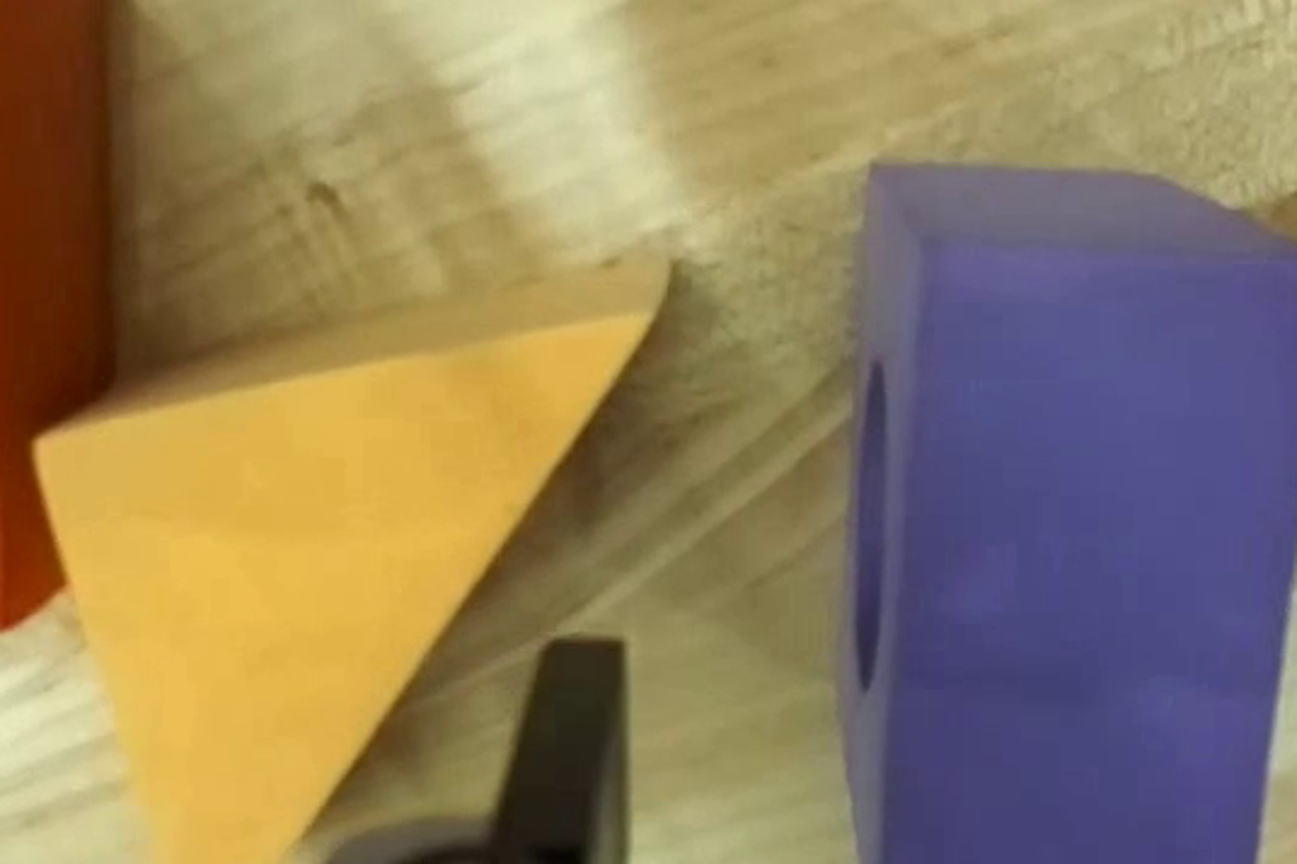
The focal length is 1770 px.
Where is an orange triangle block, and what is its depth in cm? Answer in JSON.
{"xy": [298, 482], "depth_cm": 20.7}
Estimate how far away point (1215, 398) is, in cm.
16.6
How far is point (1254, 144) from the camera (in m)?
0.234
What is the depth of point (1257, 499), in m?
0.169
